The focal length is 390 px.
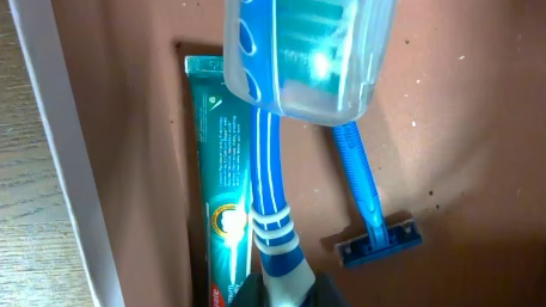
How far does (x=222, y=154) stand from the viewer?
16.8 cm

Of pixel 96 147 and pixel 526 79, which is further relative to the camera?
pixel 526 79

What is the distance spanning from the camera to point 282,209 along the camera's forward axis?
8.5 cm

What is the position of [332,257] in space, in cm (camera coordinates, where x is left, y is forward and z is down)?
(-3.1, 19.8, 5.4)

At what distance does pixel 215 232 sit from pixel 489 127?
0.446 feet

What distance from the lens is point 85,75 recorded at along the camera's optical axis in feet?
0.297

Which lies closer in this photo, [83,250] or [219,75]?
[83,250]

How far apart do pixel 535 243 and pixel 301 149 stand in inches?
5.41

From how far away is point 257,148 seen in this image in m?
0.083

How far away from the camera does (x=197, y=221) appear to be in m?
0.187

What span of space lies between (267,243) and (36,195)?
0.481 feet

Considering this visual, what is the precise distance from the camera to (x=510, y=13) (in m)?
0.160

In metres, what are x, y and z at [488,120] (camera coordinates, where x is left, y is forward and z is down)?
(-0.100, 0.175, -0.016)

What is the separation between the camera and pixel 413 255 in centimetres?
19.9

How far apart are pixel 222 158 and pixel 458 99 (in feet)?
0.357

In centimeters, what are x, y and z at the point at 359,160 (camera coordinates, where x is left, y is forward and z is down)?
(-3.8, 17.0, 0.3)

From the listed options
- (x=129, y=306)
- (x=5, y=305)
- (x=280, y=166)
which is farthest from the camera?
(x=5, y=305)

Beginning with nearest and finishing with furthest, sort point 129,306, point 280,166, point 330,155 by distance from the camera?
point 280,166 → point 129,306 → point 330,155

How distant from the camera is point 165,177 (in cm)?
15.5

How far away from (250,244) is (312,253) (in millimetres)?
36

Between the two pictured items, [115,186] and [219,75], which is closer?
[115,186]

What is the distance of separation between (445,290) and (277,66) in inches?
7.37

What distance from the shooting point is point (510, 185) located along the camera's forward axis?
18.7 centimetres
